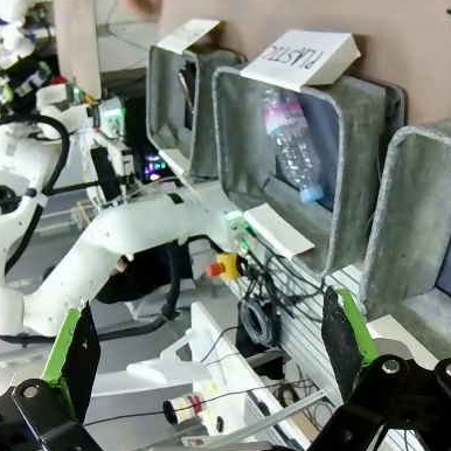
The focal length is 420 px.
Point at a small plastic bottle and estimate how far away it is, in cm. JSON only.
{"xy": [286, 124], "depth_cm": 57.1}
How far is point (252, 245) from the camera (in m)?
1.050
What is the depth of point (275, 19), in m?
0.601
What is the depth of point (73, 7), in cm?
206.6
